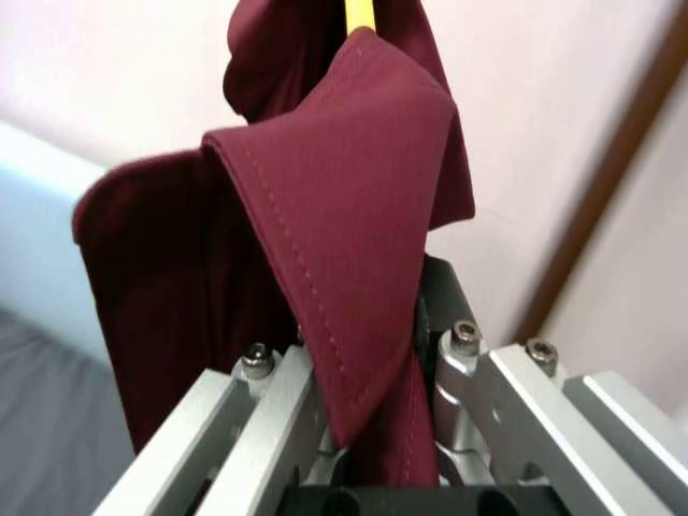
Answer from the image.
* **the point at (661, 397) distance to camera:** 40.5 centimetres
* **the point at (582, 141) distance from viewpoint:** 32.0 centimetres
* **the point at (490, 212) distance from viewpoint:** 36.3 centimetres
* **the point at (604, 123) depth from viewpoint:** 31.2 centimetres
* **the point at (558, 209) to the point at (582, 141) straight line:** 5.1 centimetres
